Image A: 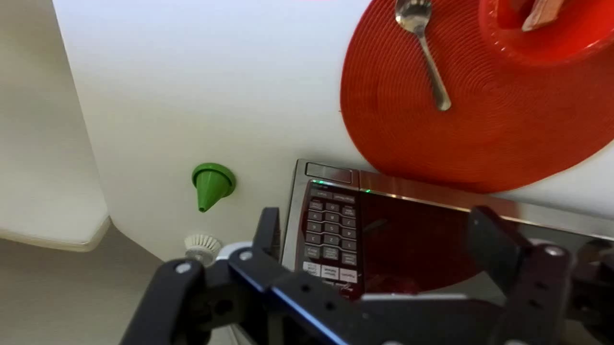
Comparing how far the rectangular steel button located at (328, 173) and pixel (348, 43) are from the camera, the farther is the rectangular steel button located at (328, 173).
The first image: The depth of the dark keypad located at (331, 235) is 403 mm.
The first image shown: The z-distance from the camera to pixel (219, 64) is 440 mm.
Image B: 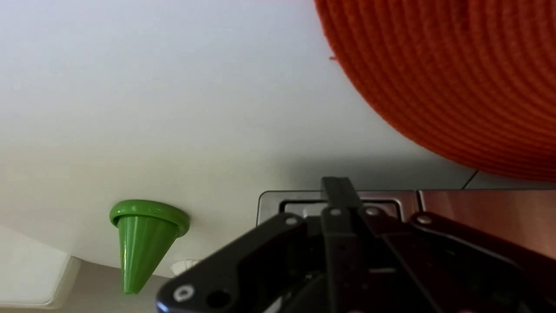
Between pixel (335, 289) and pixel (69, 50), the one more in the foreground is pixel (335, 289).
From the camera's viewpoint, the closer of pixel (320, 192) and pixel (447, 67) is pixel (447, 67).
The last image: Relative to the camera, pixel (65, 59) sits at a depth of 142 mm.
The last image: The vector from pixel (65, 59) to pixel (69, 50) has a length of 7 mm.
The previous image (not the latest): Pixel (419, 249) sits 424 mm from the camera.
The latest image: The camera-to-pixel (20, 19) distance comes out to 126 mm.
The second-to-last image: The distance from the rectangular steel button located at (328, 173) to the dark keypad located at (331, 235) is 104 mm.
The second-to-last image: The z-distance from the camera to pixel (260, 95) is 463 mm.
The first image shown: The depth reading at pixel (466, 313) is 90 mm.
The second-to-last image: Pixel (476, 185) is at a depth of 524 mm.
